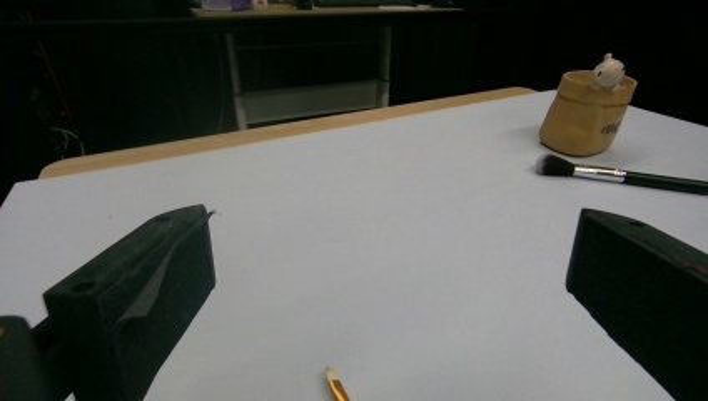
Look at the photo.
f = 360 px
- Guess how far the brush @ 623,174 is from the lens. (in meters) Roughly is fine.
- 0.35 meters
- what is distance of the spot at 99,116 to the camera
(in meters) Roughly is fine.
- 1.57 meters
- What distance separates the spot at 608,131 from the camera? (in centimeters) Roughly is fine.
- 38 centimeters
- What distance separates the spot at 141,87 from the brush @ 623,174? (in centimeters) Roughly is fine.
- 162 centimeters
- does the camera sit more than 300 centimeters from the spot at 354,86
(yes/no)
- no
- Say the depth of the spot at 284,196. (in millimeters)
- 326 millimeters
